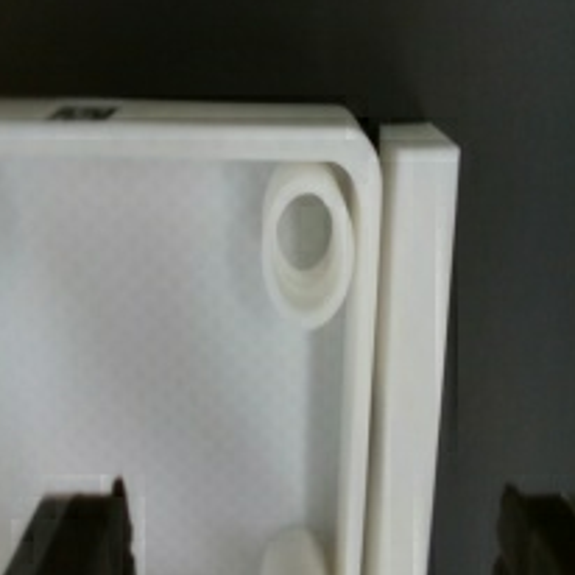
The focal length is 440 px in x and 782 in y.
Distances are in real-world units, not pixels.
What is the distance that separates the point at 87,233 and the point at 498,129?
16.9 cm

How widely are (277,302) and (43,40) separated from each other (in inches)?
4.16

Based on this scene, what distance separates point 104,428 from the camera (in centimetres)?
19.9

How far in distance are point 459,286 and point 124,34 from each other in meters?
0.149

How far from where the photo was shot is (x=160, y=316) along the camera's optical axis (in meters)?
0.189

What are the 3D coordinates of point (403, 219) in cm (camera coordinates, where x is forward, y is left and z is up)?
(15.7, -4.1, 1.4)

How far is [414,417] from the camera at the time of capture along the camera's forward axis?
172 mm

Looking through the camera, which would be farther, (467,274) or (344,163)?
(467,274)

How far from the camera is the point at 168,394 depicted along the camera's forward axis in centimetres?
19.6

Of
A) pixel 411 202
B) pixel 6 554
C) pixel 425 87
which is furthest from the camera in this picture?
pixel 6 554

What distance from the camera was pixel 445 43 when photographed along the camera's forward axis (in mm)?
173

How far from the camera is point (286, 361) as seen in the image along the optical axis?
196 mm

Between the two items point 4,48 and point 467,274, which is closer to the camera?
point 4,48

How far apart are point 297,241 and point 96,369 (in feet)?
0.307

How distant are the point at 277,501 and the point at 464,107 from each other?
0.128 metres

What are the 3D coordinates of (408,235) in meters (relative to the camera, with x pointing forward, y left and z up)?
(0.157, -0.043, 0.010)

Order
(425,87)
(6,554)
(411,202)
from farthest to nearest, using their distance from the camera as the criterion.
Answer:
(6,554)
(425,87)
(411,202)

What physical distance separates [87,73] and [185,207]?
46mm

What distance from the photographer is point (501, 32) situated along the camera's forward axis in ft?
0.568

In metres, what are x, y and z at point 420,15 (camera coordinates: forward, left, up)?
(0.171, -0.051, 0.059)

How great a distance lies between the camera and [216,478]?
206mm

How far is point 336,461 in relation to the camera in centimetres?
20.6

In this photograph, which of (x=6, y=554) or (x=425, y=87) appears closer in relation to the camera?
(x=425, y=87)
